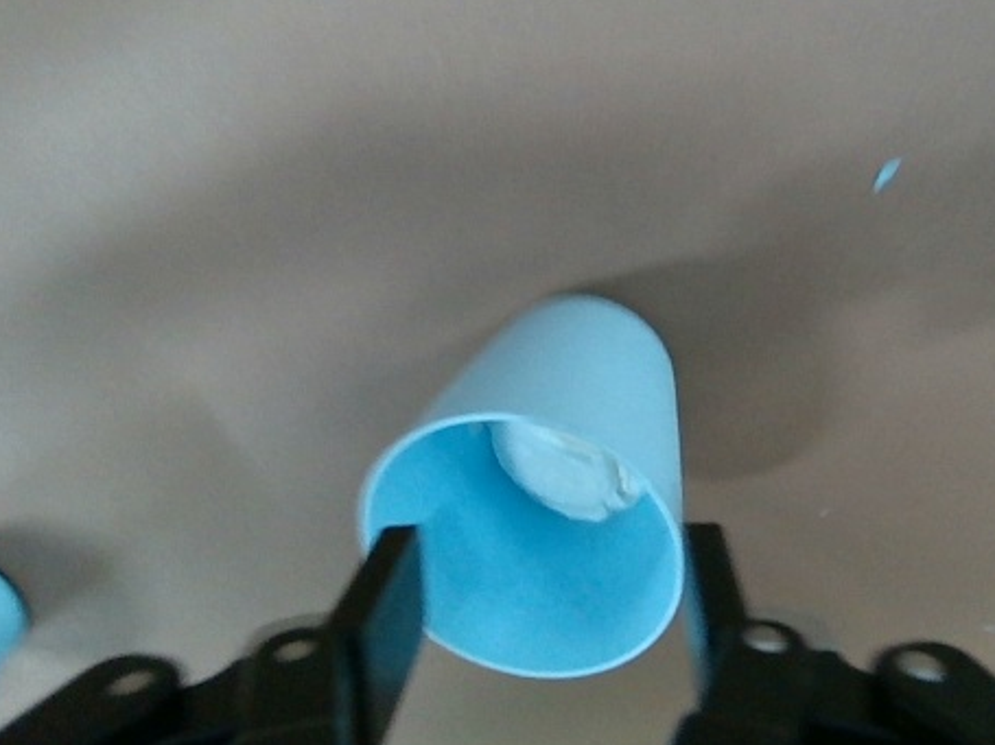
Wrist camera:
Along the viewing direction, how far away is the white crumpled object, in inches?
8.6 inches
